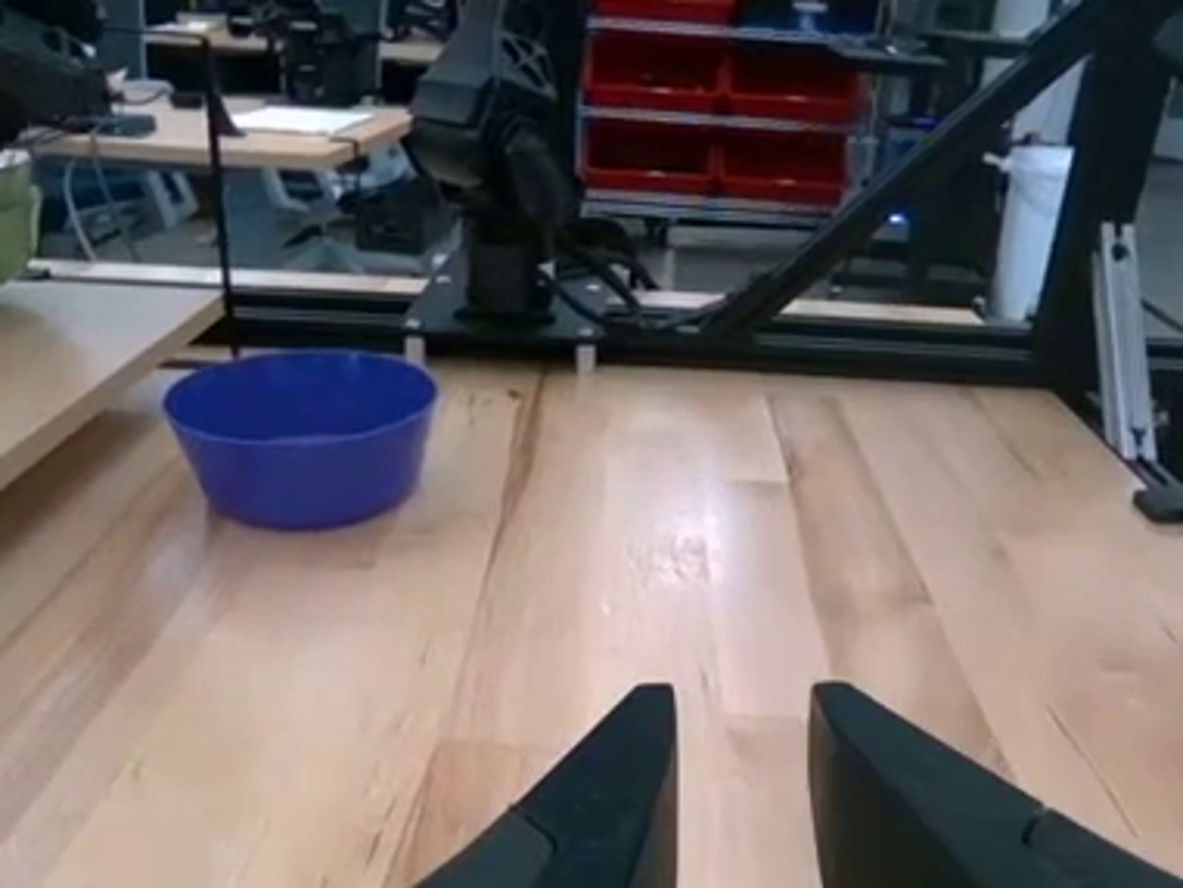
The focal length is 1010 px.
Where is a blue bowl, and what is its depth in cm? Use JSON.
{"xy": [333, 470], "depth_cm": 42.4}
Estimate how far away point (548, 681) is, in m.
0.36
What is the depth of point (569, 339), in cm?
63.7
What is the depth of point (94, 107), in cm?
41.4
